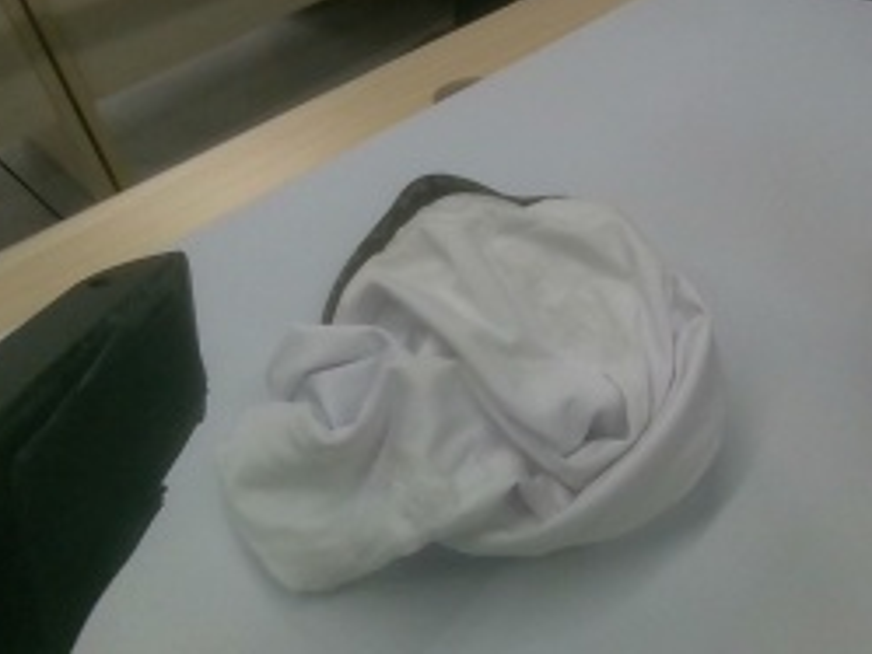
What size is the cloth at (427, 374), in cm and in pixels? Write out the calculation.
Actual size ≈ 16.1 cm
Opposite edges: (248, 406), (707, 326)
Size in pixels = √((707 − 248)² + (406 − 326)²) = 466 px
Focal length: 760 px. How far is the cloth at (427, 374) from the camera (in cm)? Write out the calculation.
Distance = focal length × actual size / size in pixels = 760 × 16.1 / 466 = 26.3 cm
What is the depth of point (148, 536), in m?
0.274
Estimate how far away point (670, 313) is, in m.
0.258
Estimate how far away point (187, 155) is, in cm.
156.1
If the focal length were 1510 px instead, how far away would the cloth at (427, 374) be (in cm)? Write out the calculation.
Distance = focal length × actual size / size in pixels = 1510 × 16.1 / 466 = 52.2 cm
